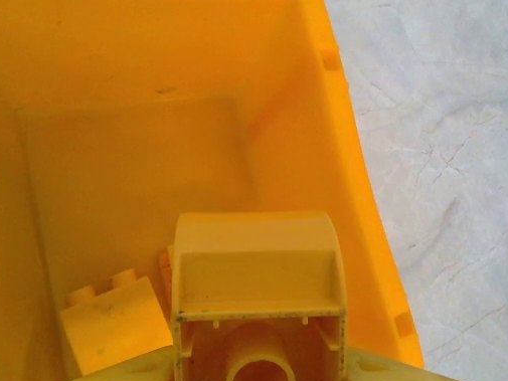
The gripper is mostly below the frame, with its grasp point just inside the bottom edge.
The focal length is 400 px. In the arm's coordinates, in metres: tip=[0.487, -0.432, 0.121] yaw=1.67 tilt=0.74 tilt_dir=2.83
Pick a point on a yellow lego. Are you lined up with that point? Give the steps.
Yellow lego: pixel (258, 277)
Where the gripper would land if lowered straight down: (257, 367)
Offset right in the picture ~ -0.008 m
Offset up in the picture ~ 0.019 m
Picture right, in the arm's axes = (cos(yaw), sin(yaw)) = (cos(1.67), sin(1.67)) = (-0.099, 0.995)
Picture up, in the arm's axes = (-sin(yaw), cos(yaw)) = (-0.995, -0.099)
Move = offset right * picture right + offset up * picture up = -0.008 * (-0.099, 0.995) + 0.019 * (-0.995, -0.099) = (-0.018, -0.010) m
Target = tip + move = (0.487, -0.432) + (-0.018, -0.010) = (0.469, -0.442) m
Distance to move = sqrt((-0.018)**2 + (-0.010)**2) = 0.021 m
Lined up (within 0.02 m)? 0.021 >= 0.02, so no
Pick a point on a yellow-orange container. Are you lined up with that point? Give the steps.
Yellow-orange container: pixel (310, 147)
Where the gripper would land if lowered straight down: (257, 367)
Offset right in the picture ~ 0.032 m
Offset up in the picture ~ 0.070 m
Picture right, in the arm's axes = (cos(yaw), sin(yaw)) = (cos(1.67), sin(1.67)) = (-0.099, 0.995)
Picture up, in the arm's axes = (-sin(yaw), cos(yaw)) = (-0.995, -0.099)
Move = offset right * picture right + offset up * picture up = 0.032 * (-0.099, 0.995) + 0.070 * (-0.995, -0.099) = (-0.073, 0.025) m
Target = tip + move = (0.487, -0.432) + (-0.073, 0.025) = (0.414, -0.407) m
Distance to move = sqrt((-0.073)**2 + 0.025**2) = 0.077 m
Lined up (within 0.02 m)? 0.077 >= 0.02, so no
